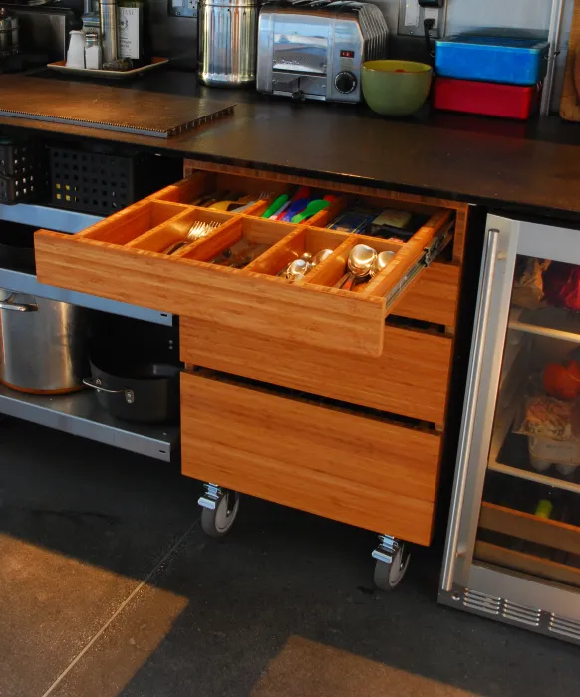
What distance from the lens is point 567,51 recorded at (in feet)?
7.56

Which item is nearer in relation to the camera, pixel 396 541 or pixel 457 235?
pixel 457 235

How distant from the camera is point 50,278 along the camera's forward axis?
1621 mm

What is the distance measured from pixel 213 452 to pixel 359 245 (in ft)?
2.44

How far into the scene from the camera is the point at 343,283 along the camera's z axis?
5.24 ft

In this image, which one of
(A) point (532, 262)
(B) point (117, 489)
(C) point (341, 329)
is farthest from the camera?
(B) point (117, 489)

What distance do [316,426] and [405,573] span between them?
0.47 meters

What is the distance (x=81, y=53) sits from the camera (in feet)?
8.29

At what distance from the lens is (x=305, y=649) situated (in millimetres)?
1979

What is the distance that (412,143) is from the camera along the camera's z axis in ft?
6.64

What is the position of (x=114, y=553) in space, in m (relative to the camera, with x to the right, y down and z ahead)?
(-0.43, 0.50, 2.24)

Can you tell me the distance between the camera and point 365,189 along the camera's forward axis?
5.97ft

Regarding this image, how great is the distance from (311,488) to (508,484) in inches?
17.1

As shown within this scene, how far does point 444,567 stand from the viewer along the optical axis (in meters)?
2.04

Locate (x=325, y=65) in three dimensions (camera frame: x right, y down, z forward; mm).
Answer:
(90, -719, 2344)

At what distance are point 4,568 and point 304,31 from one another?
1498 millimetres

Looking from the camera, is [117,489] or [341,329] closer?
[341,329]

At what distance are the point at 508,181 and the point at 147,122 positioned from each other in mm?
788

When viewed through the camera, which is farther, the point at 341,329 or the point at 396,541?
the point at 396,541

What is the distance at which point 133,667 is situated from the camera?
191 centimetres

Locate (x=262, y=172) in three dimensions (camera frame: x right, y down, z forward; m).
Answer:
(-0.06, -0.36, 1.89)

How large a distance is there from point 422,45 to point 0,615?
1.76m

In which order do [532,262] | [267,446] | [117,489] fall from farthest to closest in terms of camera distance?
1. [117,489]
2. [267,446]
3. [532,262]
